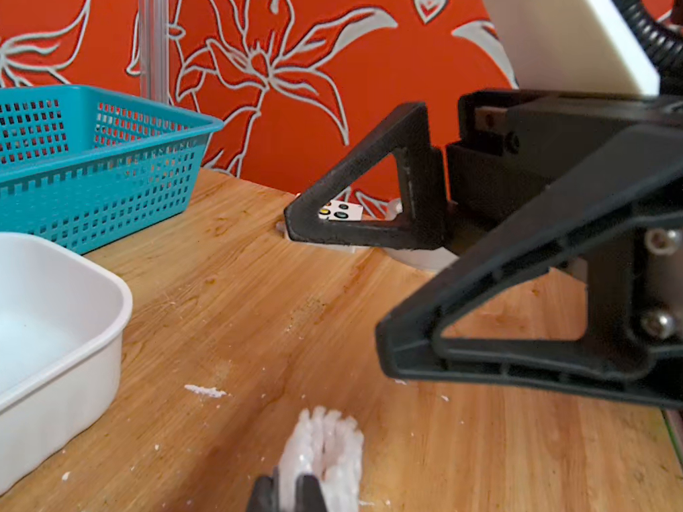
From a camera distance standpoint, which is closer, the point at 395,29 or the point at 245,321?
the point at 245,321

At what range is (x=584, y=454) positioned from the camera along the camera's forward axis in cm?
31.4

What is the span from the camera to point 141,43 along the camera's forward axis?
730 millimetres

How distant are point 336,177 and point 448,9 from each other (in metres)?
0.505

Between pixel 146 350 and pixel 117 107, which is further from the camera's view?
pixel 117 107

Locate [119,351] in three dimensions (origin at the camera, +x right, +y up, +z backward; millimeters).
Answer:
(-129, -52, -248)

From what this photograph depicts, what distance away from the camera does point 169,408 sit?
277 mm

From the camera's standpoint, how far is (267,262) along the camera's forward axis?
0.465m

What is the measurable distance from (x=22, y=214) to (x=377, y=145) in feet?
0.978

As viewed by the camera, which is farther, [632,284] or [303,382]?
[303,382]

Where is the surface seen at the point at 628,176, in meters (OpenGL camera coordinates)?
(0.059, 0.016, -0.102)

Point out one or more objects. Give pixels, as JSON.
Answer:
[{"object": "white foam net", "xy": [325, 466]}]

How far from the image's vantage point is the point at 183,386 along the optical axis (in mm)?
296

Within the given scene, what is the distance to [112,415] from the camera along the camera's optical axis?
0.263m

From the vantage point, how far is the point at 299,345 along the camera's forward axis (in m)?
0.355

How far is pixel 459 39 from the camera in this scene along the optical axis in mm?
597

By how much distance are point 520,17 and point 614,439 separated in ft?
0.946

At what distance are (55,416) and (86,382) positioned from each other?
0.021 m
